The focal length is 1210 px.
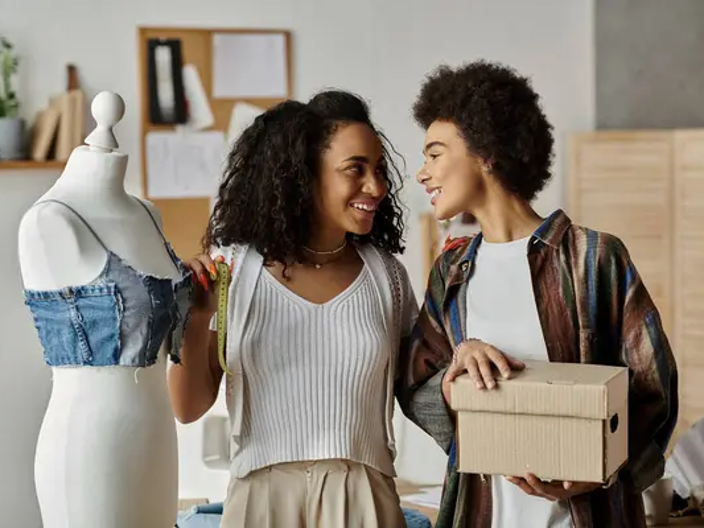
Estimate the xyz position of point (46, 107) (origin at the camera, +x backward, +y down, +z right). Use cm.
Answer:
(-492, -63, -124)

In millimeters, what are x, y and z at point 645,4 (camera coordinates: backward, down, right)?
(-5732, -1231, 1391)

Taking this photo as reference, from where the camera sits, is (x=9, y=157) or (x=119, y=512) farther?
(x=9, y=157)

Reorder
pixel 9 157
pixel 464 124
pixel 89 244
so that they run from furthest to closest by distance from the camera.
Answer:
pixel 9 157
pixel 464 124
pixel 89 244

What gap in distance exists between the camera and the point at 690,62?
227 inches

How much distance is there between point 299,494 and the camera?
2.10m

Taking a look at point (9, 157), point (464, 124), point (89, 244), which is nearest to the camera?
point (89, 244)

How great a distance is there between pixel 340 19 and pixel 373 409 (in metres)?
3.52

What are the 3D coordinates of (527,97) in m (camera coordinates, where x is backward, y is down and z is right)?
(-2.23, -0.31, 0.32)

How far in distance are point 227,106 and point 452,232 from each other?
114 cm

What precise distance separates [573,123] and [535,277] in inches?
152

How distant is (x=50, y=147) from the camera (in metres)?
4.87

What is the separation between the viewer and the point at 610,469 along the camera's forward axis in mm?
1926

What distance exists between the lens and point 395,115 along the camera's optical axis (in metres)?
5.53

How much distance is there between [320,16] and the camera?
17.7 ft

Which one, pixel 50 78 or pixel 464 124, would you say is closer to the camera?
pixel 464 124

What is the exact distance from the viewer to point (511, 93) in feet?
7.26

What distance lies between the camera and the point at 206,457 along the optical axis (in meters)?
4.02

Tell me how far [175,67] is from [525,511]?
136 inches

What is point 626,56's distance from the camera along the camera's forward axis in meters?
5.82

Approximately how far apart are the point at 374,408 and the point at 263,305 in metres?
0.27

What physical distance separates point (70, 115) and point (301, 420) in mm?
3006

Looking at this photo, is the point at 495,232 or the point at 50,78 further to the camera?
the point at 50,78
